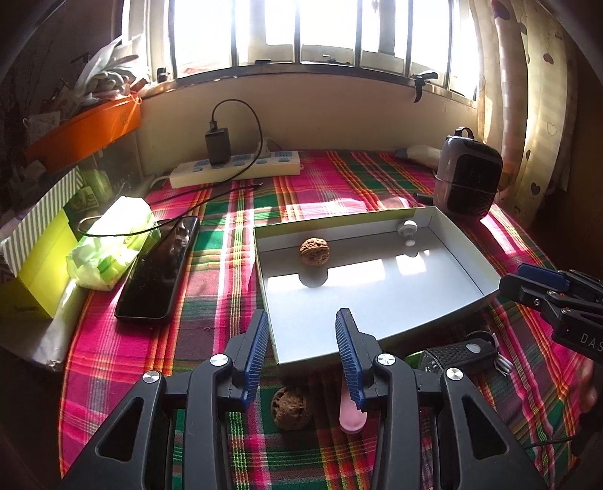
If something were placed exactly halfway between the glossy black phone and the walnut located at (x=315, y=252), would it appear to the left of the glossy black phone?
no
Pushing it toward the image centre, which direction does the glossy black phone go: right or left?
right
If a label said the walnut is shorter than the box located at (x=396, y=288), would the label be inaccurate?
no
